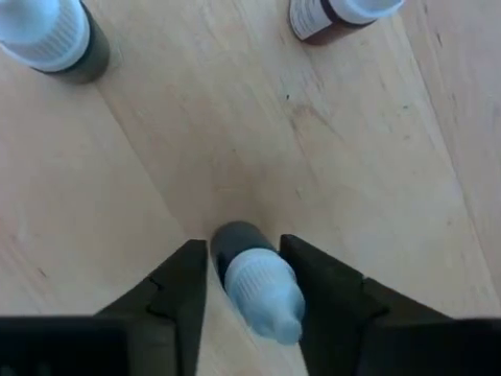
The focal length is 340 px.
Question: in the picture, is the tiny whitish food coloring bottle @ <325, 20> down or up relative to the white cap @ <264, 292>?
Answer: up

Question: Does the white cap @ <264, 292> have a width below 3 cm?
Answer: yes

